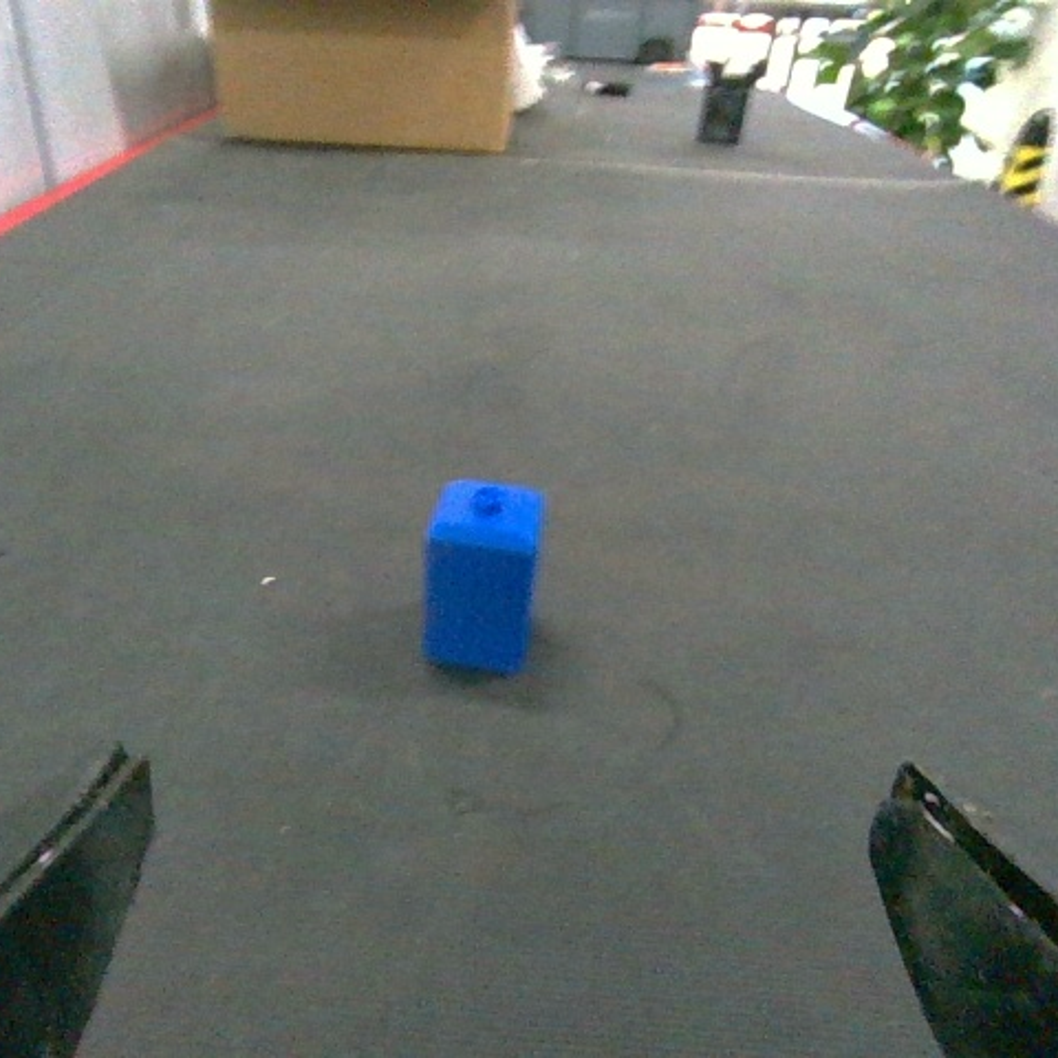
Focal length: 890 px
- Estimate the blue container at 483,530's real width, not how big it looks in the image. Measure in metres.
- 0.044m
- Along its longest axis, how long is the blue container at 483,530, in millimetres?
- 83mm
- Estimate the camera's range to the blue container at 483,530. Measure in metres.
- 0.366m
